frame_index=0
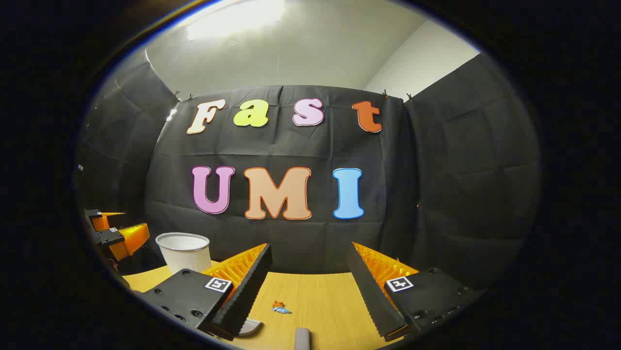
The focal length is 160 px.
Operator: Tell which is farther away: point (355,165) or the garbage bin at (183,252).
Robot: Point (355,165).
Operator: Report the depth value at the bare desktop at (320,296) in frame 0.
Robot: 45 centimetres.
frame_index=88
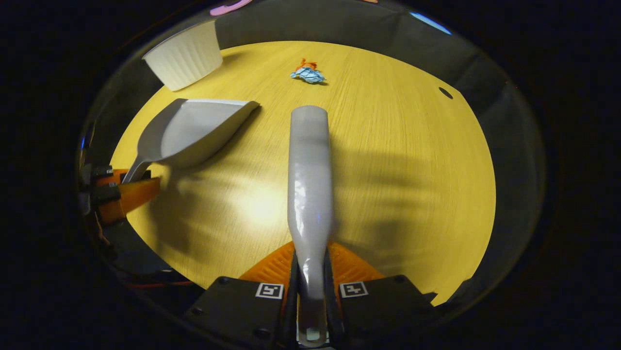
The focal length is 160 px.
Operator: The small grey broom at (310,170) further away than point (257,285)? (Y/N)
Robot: Y.
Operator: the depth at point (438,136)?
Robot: 19 centimetres.
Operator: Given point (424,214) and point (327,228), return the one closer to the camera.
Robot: Point (327,228).
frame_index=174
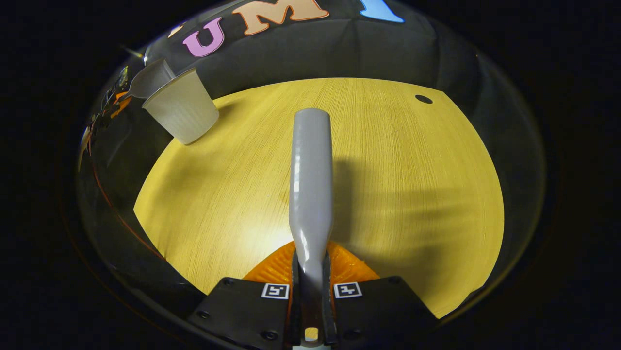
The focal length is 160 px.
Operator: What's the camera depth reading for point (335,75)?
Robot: 28 centimetres.
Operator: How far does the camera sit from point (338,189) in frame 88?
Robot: 17 centimetres.
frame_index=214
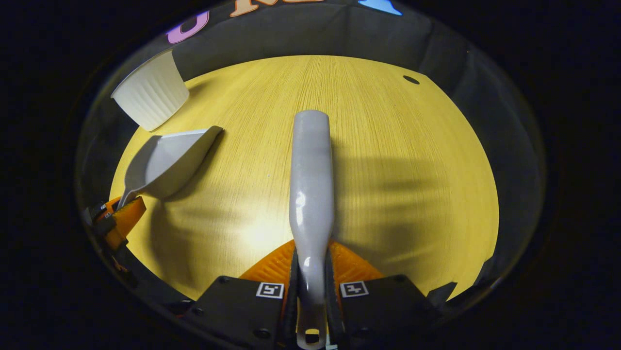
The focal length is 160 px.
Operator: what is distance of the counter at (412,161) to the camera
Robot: 20 centimetres.
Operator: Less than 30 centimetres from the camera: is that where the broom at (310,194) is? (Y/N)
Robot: Y.
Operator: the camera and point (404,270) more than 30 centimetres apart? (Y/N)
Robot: N.
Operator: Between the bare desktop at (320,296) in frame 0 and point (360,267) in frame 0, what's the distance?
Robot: 51 centimetres.
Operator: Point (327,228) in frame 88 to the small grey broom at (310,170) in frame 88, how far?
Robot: 5 centimetres.
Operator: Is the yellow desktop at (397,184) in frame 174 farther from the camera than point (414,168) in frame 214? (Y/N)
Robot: N.
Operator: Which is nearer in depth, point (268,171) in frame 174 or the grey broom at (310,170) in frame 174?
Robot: The grey broom at (310,170) in frame 174.
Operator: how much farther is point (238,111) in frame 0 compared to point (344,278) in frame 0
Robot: 16 centimetres.
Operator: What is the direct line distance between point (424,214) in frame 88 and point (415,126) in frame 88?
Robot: 16 centimetres.
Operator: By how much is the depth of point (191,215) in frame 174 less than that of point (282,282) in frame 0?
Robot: 36 centimetres.
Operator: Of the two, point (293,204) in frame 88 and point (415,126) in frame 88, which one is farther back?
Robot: Point (415,126) in frame 88.
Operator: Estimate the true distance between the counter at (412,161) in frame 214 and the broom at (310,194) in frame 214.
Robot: 18 centimetres.
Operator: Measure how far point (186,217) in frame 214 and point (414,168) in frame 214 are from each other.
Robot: 35 centimetres.
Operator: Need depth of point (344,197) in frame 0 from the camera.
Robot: 69 centimetres.
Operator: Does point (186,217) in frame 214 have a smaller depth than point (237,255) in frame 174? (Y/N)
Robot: N.
